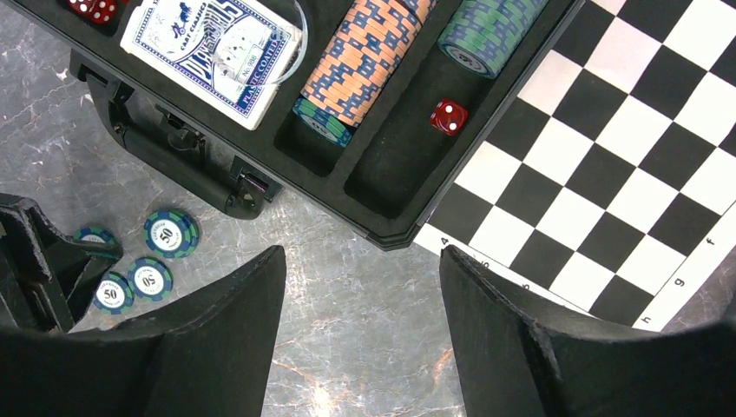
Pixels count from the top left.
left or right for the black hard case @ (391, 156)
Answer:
right
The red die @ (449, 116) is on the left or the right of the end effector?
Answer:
right
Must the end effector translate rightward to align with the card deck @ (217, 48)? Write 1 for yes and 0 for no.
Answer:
0
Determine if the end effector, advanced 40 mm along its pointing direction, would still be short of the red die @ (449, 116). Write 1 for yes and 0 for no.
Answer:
1
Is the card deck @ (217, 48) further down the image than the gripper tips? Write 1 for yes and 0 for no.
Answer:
0
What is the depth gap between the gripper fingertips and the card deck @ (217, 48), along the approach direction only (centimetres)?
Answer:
approx. 12.5 cm
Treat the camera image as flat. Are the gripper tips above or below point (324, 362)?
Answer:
above
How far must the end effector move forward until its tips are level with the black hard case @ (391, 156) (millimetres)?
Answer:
approx. 106 mm
